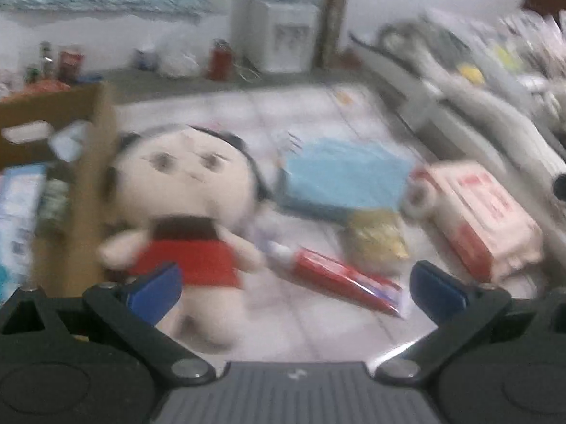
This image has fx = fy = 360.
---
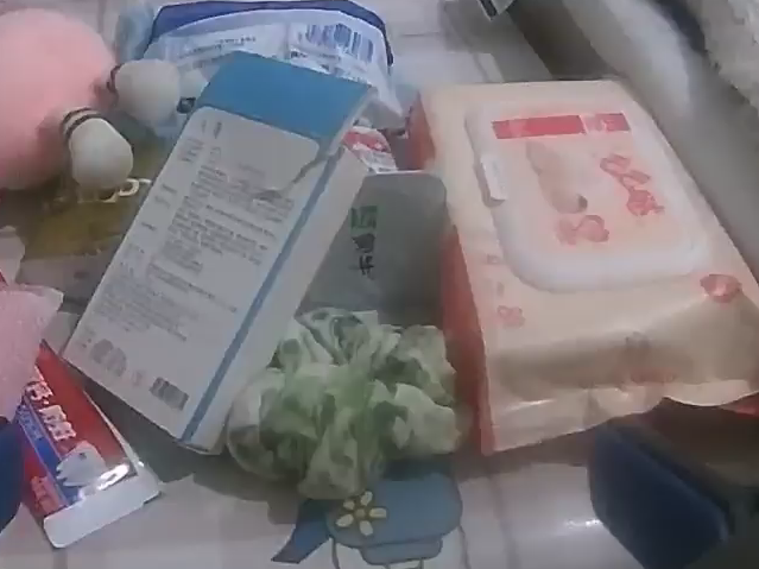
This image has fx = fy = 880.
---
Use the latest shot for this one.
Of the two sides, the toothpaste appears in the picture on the left.
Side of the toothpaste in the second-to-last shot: right.
